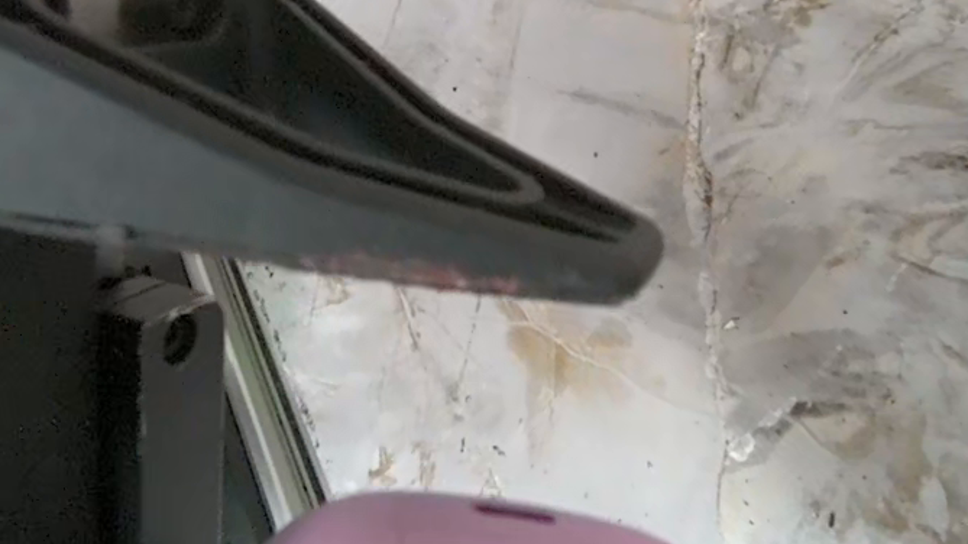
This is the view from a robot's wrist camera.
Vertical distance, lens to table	28.5 cm
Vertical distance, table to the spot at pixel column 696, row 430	0.0 cm
